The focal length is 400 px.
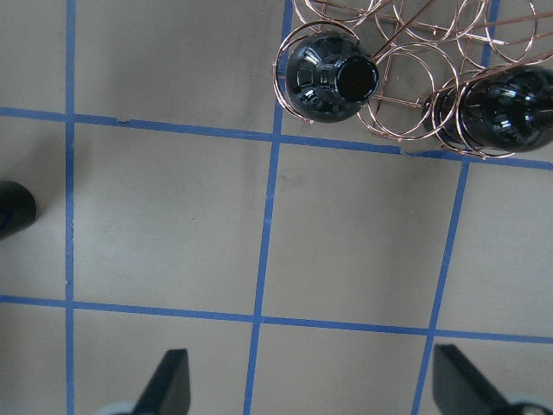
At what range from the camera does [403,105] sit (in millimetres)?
481

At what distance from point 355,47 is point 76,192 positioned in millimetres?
371

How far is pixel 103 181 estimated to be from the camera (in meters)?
0.49

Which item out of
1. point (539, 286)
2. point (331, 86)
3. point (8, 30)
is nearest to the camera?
point (331, 86)

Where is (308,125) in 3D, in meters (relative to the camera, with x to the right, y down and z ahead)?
(0.036, -0.098, 0.483)

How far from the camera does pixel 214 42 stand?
0.46 m

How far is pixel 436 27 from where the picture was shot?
46.0 cm

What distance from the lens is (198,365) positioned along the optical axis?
0.55m

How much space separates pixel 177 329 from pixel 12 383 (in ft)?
0.79

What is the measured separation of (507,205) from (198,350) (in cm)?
44.7

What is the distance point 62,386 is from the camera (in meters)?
0.55

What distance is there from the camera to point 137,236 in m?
0.51

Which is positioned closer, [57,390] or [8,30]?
[8,30]

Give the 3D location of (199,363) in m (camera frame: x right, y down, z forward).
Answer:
(-0.108, 0.212, 0.547)

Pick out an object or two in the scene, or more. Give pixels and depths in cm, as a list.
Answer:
- basket (415, 35): 46.3 cm

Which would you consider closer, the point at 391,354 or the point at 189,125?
the point at 189,125

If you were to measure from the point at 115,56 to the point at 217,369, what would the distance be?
16.44 inches

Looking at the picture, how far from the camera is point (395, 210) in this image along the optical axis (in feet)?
1.67
